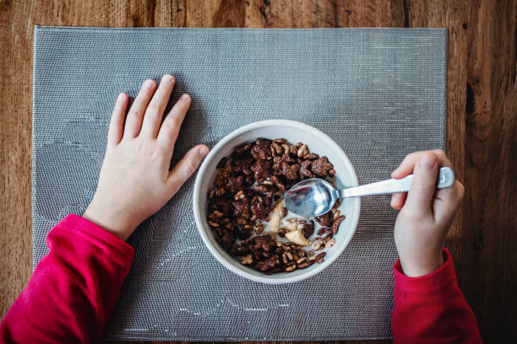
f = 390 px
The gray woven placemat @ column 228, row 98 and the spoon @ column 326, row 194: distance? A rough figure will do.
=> 6 in
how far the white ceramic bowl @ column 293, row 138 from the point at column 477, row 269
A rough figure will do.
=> 11 in
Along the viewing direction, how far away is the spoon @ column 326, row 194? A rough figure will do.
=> 14 in
